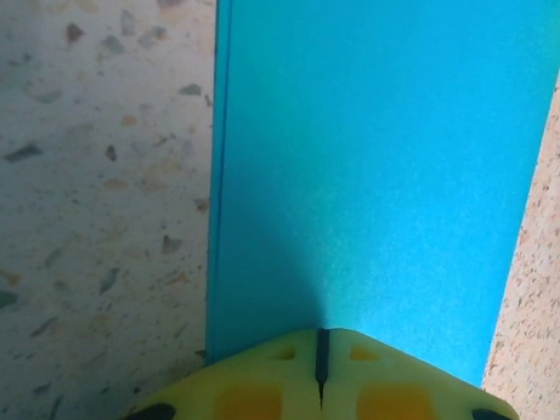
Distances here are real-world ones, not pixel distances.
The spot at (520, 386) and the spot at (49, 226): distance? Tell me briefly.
Just about 18.8 cm.
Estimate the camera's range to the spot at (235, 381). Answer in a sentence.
Its depth is about 7.1 cm.
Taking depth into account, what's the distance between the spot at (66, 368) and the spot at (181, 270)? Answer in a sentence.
The distance is about 1.9 cm.
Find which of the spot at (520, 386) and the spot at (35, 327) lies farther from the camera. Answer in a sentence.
The spot at (520, 386) is the farther one.
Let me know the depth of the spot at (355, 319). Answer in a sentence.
It's roughly 10.0 cm from the lens.
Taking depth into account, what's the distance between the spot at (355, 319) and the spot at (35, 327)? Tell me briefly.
Approximately 6.1 cm.
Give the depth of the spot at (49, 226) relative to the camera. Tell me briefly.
Estimated at 5.8 cm.
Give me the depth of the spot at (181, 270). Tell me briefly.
About 7.1 cm.
